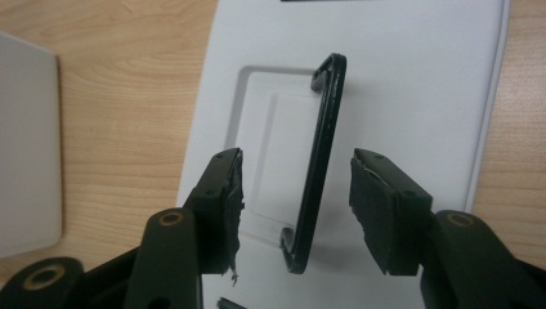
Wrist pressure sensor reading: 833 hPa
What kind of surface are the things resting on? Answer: A light wood-grain surface.
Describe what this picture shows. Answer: Two black gripper fingers are open on either side of a black handle on a flat white object, with part of another white object at the left.
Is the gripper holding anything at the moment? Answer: No, its jaws are open.
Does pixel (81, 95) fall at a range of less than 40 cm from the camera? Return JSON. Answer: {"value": true}
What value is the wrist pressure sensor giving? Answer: 833 hPa
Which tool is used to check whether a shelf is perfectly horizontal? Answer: A spirit level.
